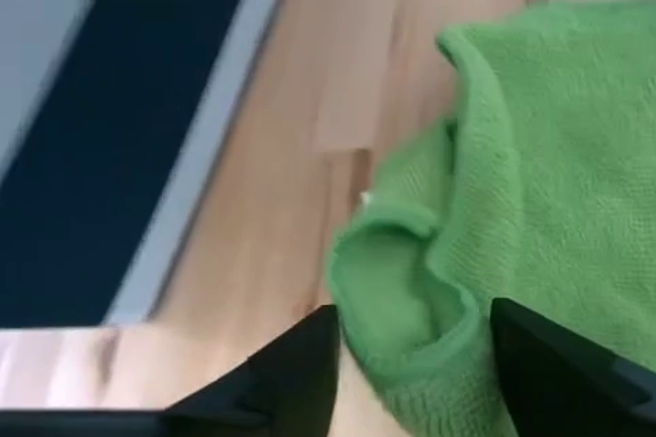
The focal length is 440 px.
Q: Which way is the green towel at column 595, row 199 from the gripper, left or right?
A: right
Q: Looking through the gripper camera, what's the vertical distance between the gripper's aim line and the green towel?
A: up 24 millimeters
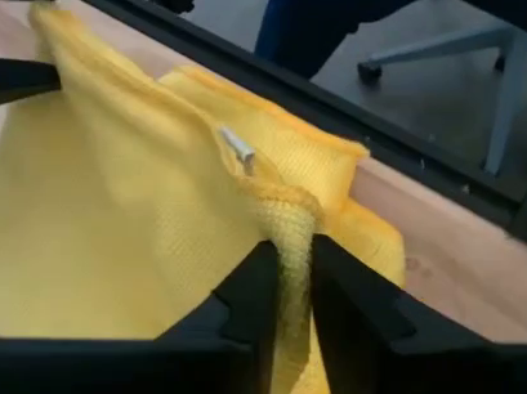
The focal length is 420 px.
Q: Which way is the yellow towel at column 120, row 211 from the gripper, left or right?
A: left
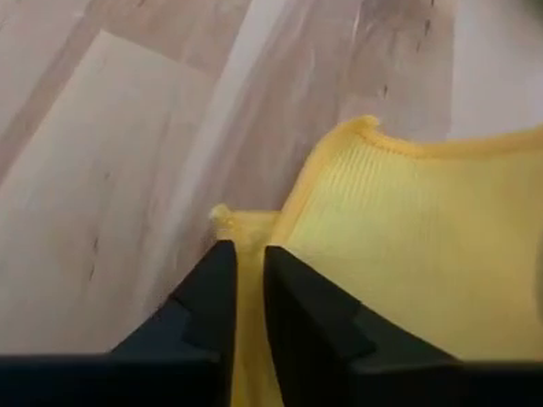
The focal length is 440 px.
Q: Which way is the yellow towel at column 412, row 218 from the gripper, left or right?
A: right
